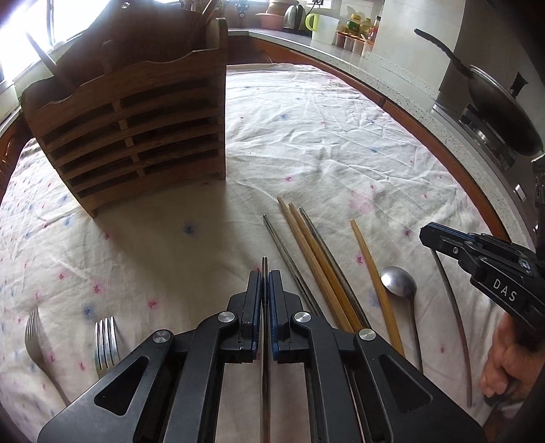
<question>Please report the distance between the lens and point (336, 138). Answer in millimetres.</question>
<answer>250 millimetres.</answer>
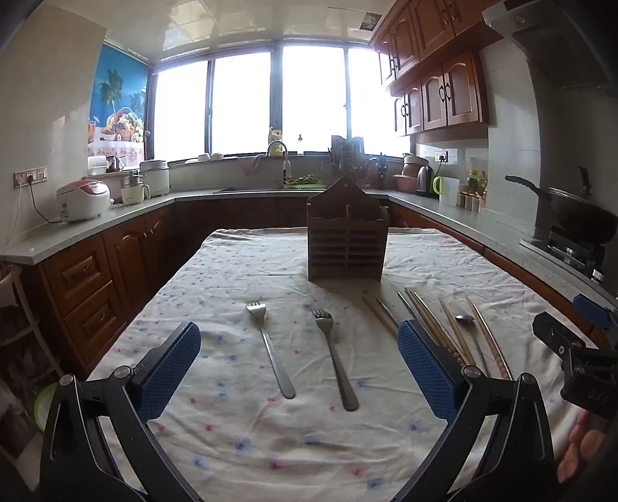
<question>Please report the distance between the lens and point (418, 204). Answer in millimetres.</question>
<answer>1113 millimetres.</answer>
